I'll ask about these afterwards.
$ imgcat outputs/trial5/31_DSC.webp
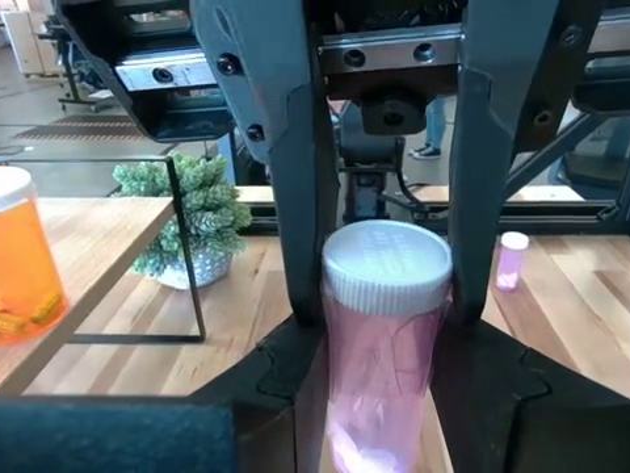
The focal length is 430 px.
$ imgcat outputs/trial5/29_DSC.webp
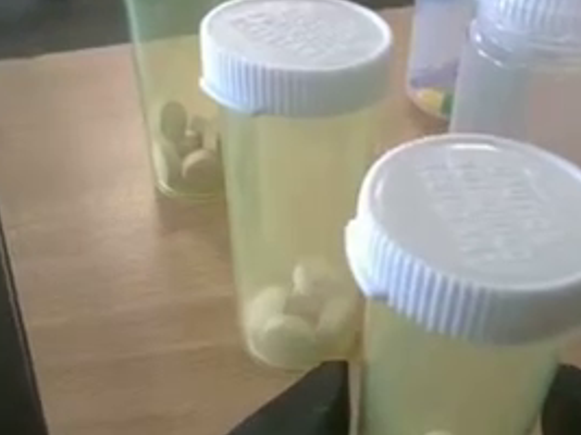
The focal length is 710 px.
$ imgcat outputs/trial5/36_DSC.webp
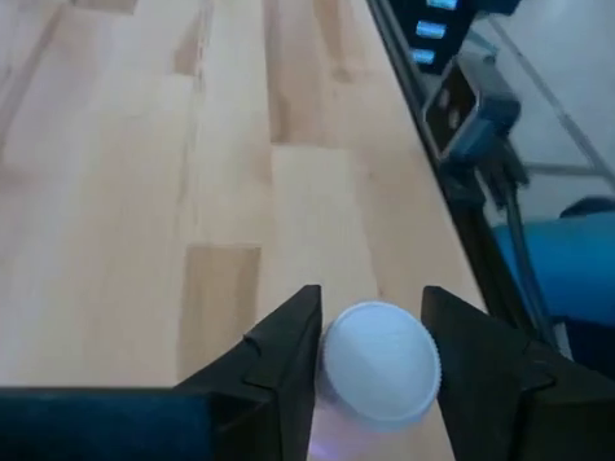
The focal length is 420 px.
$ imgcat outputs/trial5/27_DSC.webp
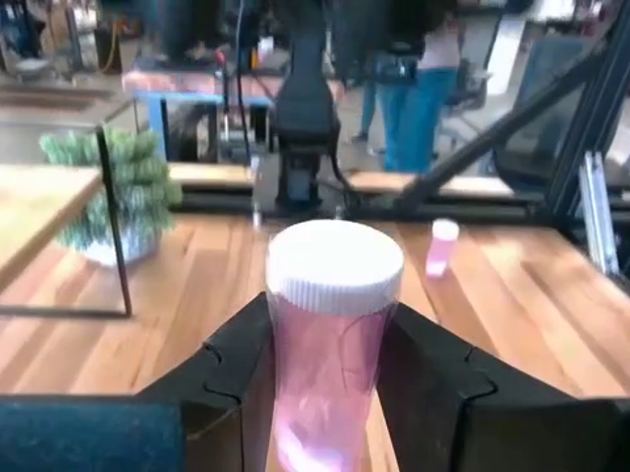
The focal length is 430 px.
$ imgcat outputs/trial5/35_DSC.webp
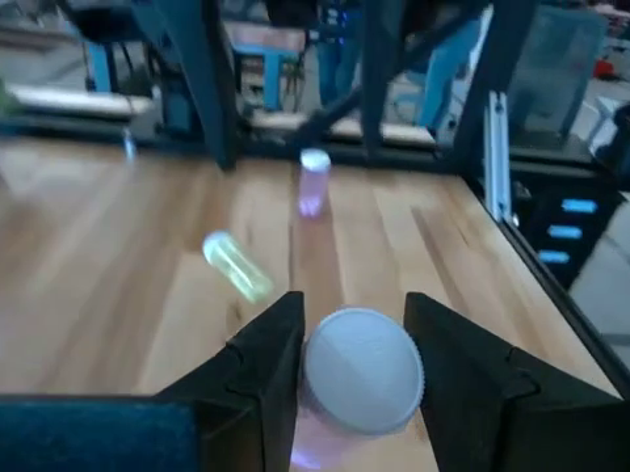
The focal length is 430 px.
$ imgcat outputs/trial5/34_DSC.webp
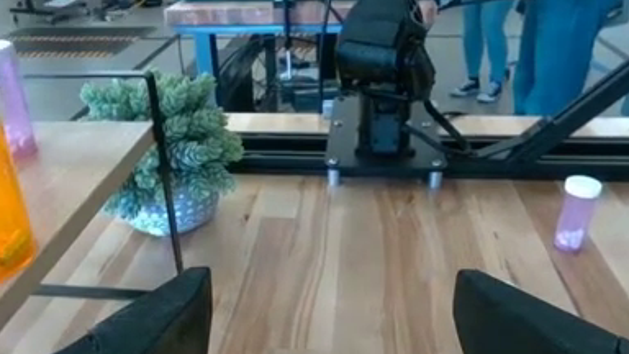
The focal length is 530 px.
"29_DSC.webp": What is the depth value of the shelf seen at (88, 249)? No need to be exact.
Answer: Roughly 161 mm.
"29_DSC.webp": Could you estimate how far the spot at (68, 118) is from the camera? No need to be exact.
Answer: Roughly 204 mm.
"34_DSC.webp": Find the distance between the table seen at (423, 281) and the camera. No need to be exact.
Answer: Roughly 426 mm.
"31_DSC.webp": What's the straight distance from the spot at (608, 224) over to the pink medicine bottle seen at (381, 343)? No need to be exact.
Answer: Roughly 603 mm.
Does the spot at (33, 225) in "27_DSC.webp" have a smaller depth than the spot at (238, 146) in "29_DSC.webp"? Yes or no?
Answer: No.
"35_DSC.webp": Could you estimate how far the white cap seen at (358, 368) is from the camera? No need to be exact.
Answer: Roughly 86 mm.
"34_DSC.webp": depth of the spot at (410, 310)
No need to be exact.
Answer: Roughly 394 mm.
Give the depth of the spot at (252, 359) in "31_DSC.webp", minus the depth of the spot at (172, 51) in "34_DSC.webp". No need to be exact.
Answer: -3681 mm.
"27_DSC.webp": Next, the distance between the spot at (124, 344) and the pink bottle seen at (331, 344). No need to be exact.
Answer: Roughly 328 mm.
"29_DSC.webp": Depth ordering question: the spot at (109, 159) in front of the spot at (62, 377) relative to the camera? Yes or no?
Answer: No.
